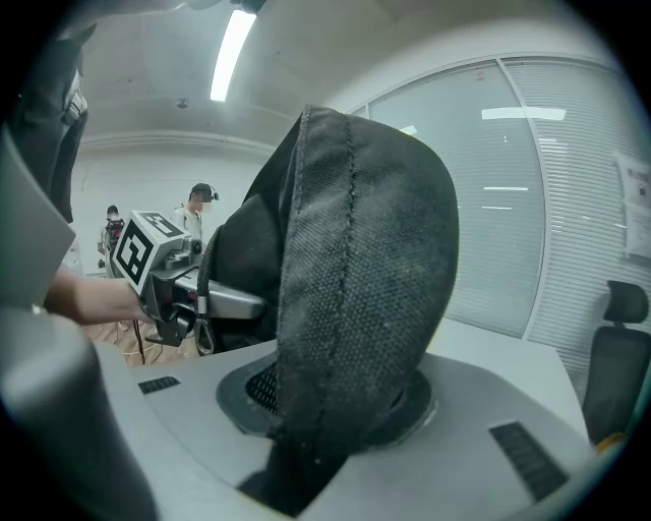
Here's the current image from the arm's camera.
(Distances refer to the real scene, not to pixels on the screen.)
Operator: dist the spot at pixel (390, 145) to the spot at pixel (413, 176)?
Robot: 0.02 metres
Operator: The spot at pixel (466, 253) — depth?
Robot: 0.65 metres
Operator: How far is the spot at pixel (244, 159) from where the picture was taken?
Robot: 2.34 metres
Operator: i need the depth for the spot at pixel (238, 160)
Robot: 2.29 metres
